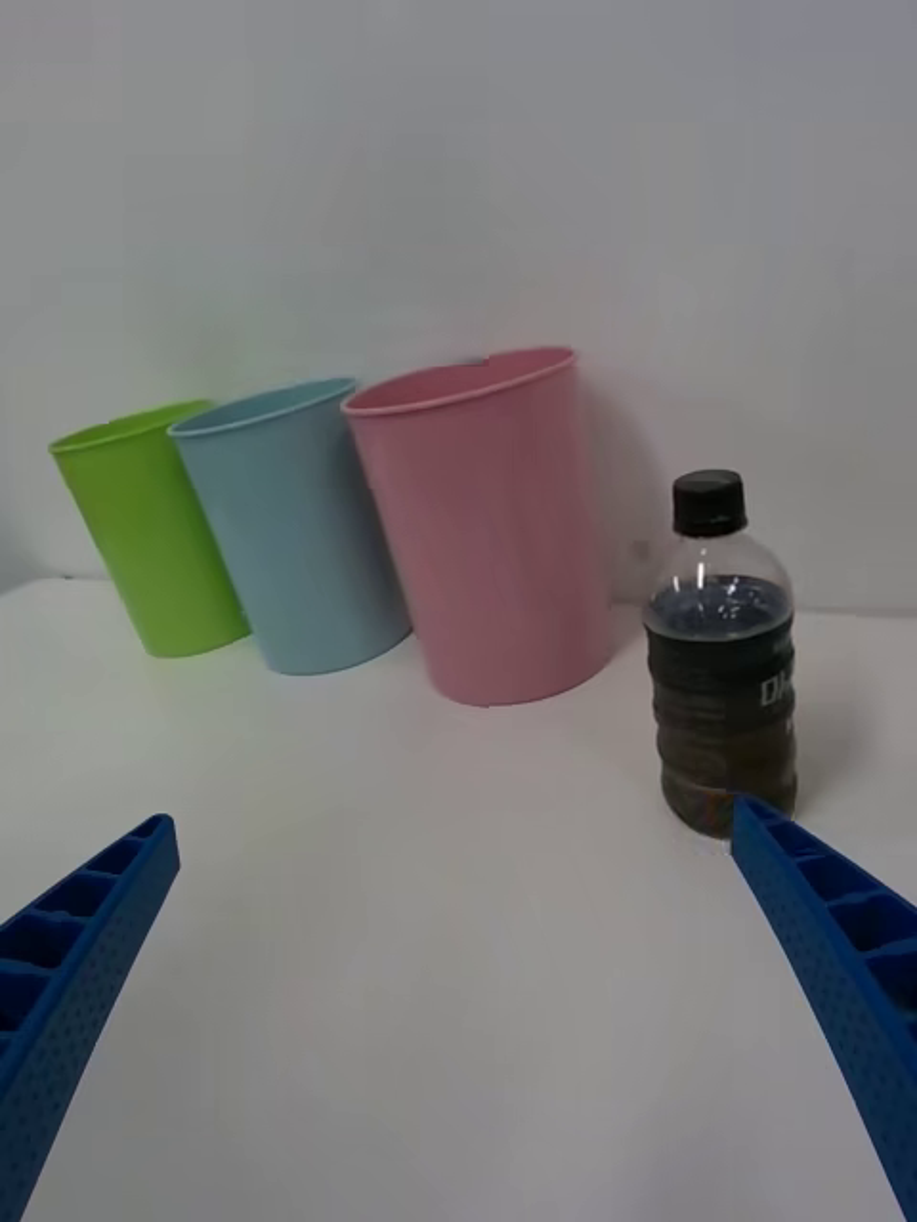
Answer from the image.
In photo terms, if a rope tied to the light blue bin at 287,499 is pulled leftwards, does the light blue bin at 287,499 move toward the centre or away from the centre?
Answer: away from the centre
If the light blue bin at 287,499 were knocked straight sideways toward the farther of the photo's left and right edges, which edge would it head for, right or left?
Answer: right
